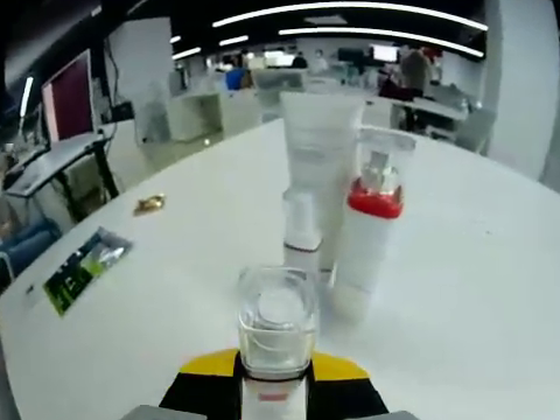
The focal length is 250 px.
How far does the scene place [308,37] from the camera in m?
3.89

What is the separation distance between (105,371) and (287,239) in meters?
0.22

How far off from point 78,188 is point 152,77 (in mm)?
2744

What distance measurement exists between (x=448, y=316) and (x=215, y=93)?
124.94 inches

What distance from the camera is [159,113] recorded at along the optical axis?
3490 millimetres

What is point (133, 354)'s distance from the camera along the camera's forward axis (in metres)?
0.18

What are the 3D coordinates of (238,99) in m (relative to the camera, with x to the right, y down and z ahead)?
(-0.454, -1.249, 2.559)

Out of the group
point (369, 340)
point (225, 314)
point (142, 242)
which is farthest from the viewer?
point (142, 242)

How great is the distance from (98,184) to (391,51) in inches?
191.53

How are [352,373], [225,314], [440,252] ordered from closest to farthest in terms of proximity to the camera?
[352,373] → [225,314] → [440,252]

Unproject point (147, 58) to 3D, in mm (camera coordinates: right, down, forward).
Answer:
(-2152, -2599, 3118)

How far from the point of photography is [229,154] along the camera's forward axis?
62.6 cm

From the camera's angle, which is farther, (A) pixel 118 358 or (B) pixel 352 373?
(A) pixel 118 358

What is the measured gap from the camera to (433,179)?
1.577ft

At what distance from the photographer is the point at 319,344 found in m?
0.19

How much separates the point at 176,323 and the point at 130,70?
14.272 ft

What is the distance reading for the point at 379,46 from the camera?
3.59m

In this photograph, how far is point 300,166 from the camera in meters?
0.18

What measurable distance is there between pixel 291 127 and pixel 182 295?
0.20 meters

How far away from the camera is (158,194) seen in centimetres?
46.3

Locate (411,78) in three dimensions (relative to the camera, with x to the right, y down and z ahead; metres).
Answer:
(1.765, -1.849, 2.689)

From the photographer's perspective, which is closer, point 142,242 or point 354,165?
point 354,165

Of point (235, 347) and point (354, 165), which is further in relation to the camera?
point (235, 347)
